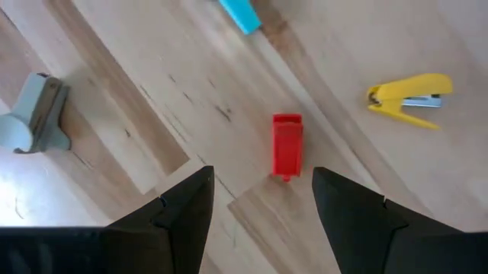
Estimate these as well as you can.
right or left: where does the red stapler located at (287,144) have to go to get to the yellow stapler located at (408,97)? -> Right
Would a 0.09 meters advance along the gripper axis leave the fingertips short of the level of the yellow stapler located at (408,97)? -> No
